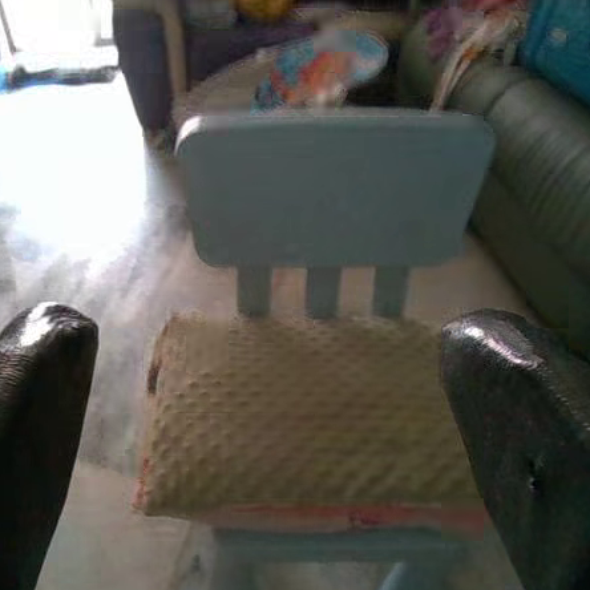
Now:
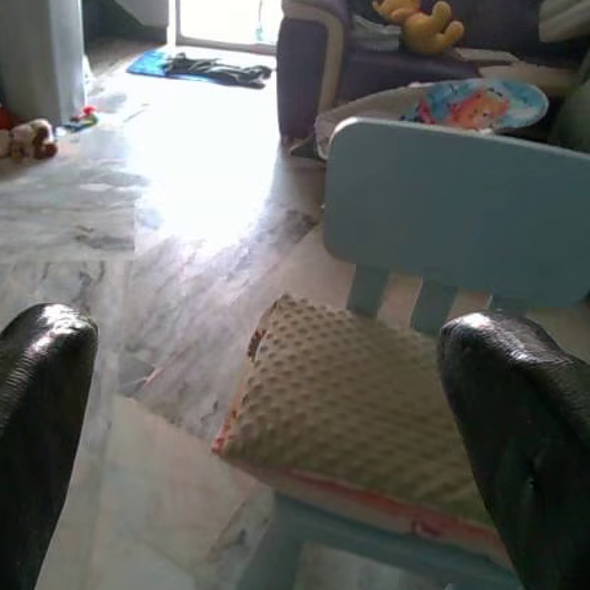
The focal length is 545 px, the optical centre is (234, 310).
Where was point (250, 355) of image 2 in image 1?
[151, 390]
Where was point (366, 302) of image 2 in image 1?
[256, 301]
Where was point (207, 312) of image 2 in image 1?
[109, 336]
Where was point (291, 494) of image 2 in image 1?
[229, 526]
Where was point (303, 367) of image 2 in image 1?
[207, 393]
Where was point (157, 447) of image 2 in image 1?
[88, 495]
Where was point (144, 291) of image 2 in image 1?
hidden
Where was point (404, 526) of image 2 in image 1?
[343, 525]
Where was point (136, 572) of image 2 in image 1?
out of view
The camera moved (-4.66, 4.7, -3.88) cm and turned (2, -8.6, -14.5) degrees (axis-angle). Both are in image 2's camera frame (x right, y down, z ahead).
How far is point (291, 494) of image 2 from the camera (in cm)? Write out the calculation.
Same point in image 1: (229, 526)
Lens distortion: small
Without the rotation = (229, 526) rotated by (-2, 8.6, 14.5) degrees = (253, 551)
Disparity in y = 551 - 494 = 57 px
Pixels from centre = 551 - 310 = 241 px
Depth = (focal length * move down - pixels from centre * move ahead) / disparity = (545 * 4.7 - 241 * (-3.88)) / 57 = (2561.5 - (-935.08)) / 57 = 3496.58 / 57 = 61.3 cm
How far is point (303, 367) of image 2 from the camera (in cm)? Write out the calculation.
Same point in image 1: (207, 393)
Lens distortion: small
Without the rotation = (207, 393) rotated by (-2, 8.6, 14.5) degrees = (266, 413)
Disparity in y = 413 - 367 = 46 px
Pixels from centre = 413 - 310 = 103 px
Depth = (focal length * move down - pixels from centre * move ahead) / disparity = (545 * 4.7 - 103 * (-3.88)) / 46 = (2561.5 - (-399.64)) / 46 = 2961.14 / 46 = 64.4 cm
